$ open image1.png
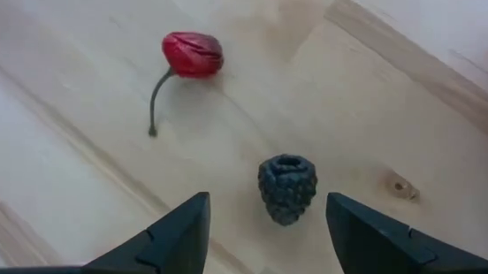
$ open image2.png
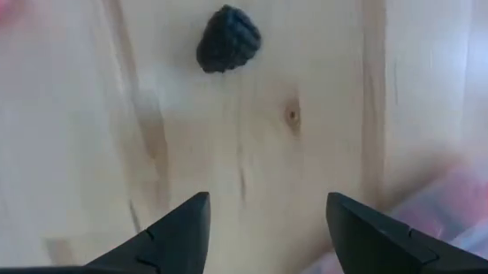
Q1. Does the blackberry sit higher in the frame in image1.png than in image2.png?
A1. No

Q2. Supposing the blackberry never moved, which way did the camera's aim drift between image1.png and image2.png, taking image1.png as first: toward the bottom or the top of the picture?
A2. The bottom

